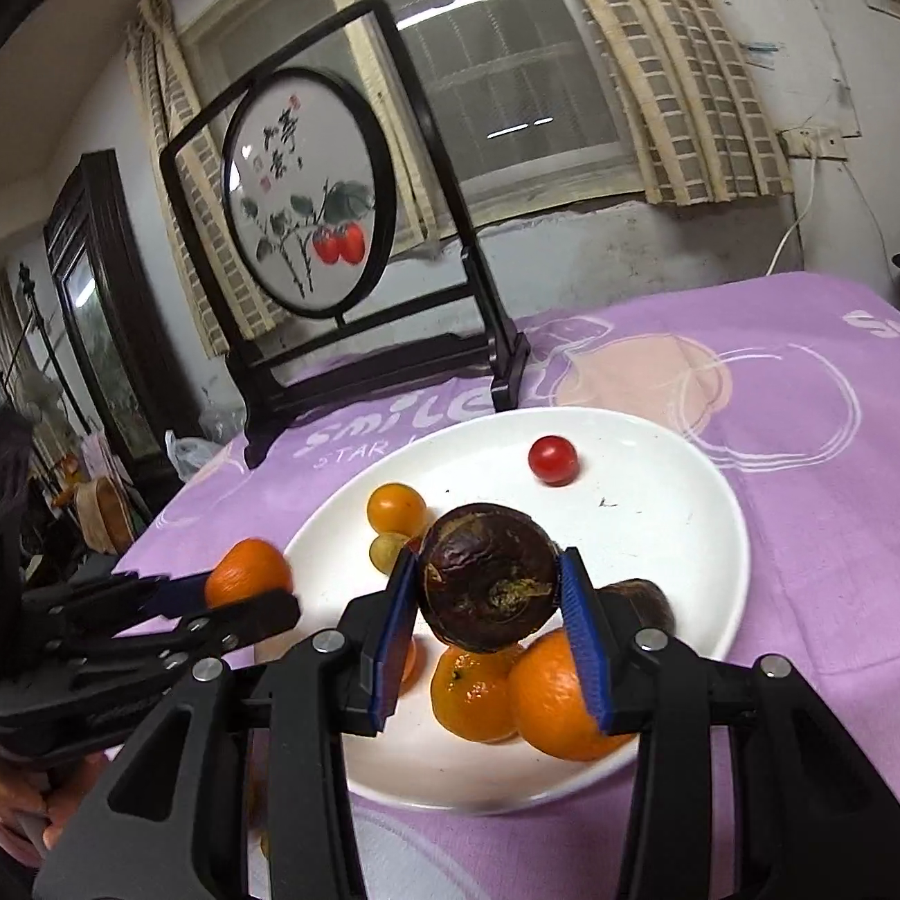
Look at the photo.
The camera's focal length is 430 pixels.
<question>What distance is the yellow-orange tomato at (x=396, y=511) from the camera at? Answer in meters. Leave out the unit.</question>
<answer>0.246</answer>
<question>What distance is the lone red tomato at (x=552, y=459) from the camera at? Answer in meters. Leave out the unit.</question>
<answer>0.255</answer>
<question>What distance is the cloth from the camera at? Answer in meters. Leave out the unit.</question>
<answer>0.158</answer>
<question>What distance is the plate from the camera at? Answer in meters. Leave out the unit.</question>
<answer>0.212</answer>
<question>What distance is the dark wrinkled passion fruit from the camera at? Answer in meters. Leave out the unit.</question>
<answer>0.105</answer>
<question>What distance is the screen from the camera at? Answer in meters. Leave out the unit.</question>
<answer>0.349</answer>
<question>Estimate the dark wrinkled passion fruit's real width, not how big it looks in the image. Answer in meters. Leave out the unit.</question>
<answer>0.037</answer>
